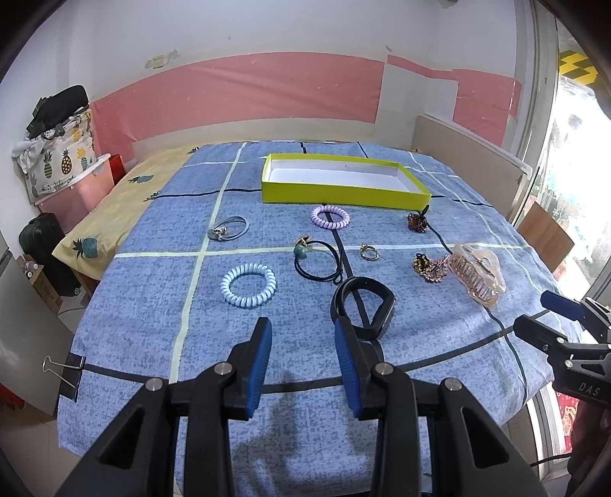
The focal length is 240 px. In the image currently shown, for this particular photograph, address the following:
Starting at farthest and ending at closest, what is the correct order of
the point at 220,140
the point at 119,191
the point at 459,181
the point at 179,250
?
the point at 220,140
the point at 119,191
the point at 459,181
the point at 179,250

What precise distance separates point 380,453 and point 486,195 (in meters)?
1.205

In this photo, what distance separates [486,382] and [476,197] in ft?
1.624

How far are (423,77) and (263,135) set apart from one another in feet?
3.943

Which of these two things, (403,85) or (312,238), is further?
(403,85)

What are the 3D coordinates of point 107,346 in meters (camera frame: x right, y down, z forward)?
(-0.183, 0.079, 0.153)

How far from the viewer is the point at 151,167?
115.3cm

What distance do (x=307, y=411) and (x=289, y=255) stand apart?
6.49 inches

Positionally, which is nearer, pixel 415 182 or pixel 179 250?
pixel 179 250

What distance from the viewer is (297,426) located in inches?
5.16

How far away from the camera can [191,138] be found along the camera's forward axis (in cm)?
130.9

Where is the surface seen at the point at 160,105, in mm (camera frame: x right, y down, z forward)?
(-955, -1059, 1096)

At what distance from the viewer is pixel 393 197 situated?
341 mm

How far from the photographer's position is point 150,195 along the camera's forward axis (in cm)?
89.8

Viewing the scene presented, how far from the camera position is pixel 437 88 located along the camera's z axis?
1.015 m

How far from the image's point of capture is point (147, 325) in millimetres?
180

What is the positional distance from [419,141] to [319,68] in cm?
81.9

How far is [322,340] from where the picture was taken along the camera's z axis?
183mm

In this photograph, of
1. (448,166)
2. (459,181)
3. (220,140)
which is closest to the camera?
(459,181)

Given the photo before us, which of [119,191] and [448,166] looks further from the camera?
[448,166]

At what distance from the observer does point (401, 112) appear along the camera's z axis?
4.132 feet

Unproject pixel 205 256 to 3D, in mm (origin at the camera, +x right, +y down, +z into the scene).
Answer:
(-111, -8, 254)

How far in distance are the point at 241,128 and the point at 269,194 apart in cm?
129.5
